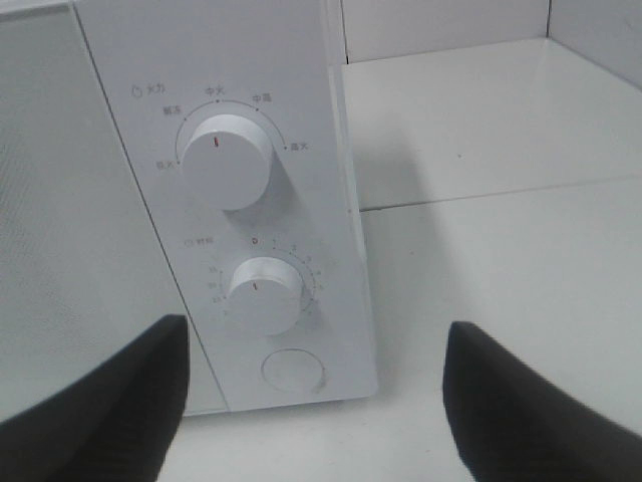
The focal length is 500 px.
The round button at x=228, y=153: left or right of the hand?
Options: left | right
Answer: left
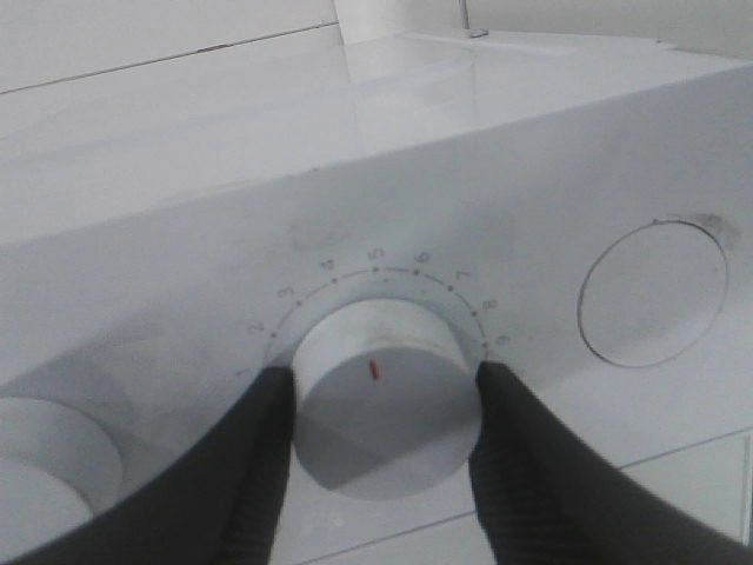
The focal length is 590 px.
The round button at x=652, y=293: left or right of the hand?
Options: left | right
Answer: right
